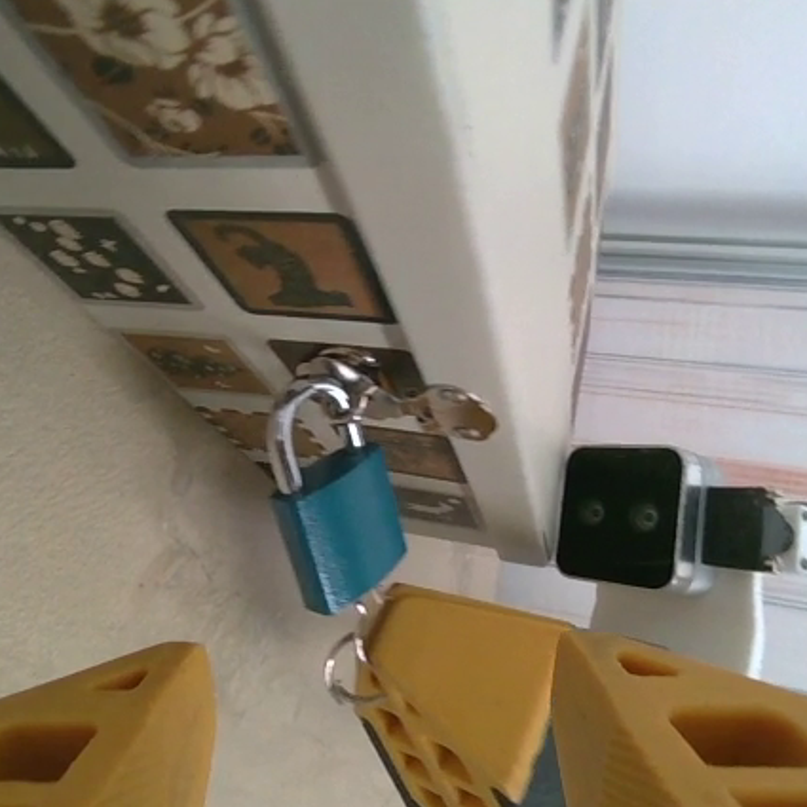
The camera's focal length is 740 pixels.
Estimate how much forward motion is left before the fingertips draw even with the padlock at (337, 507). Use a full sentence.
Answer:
Along the tool axis, the padlock at (337, 507) sits beyond the tool tip by 1.7in.
